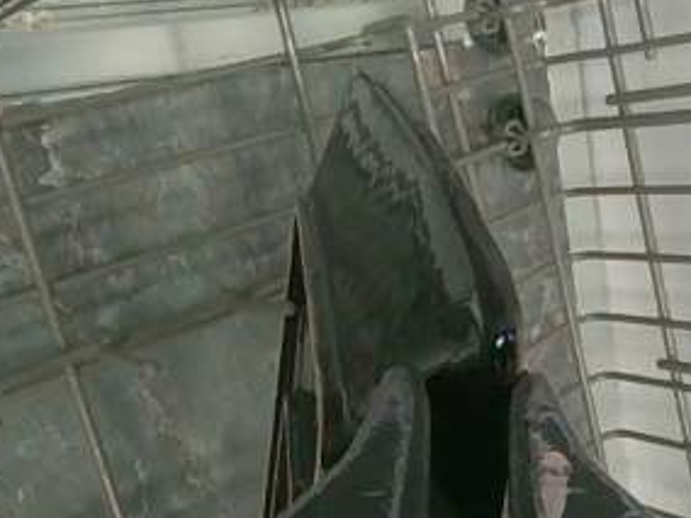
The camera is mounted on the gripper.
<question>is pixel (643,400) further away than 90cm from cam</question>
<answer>No</answer>
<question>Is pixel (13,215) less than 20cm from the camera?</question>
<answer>No</answer>
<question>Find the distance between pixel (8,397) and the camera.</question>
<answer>38.4cm</answer>
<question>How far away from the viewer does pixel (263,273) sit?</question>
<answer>42.8cm</answer>
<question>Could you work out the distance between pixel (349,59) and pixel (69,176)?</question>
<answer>12.2cm</answer>
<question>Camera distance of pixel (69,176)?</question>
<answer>39.0cm</answer>
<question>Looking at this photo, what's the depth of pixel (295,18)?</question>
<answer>42.2cm</answer>
